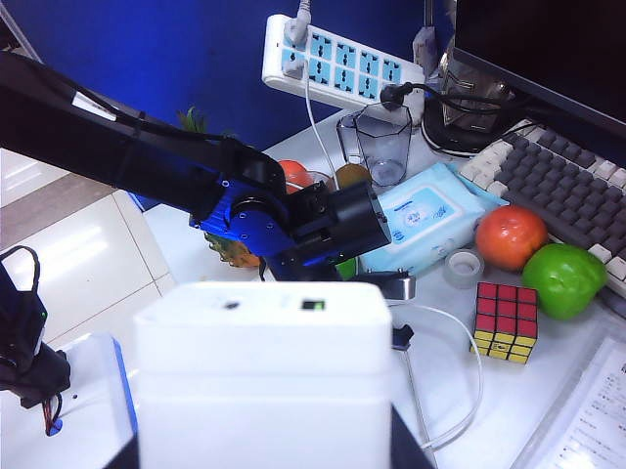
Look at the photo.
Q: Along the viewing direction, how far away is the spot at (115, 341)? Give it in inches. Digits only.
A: 23.0
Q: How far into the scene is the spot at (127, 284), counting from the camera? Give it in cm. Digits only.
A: 160.8
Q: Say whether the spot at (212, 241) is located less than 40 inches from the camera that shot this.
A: yes
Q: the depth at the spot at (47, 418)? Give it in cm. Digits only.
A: 50.5
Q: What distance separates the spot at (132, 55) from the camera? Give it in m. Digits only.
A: 0.572
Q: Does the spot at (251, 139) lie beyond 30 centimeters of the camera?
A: yes
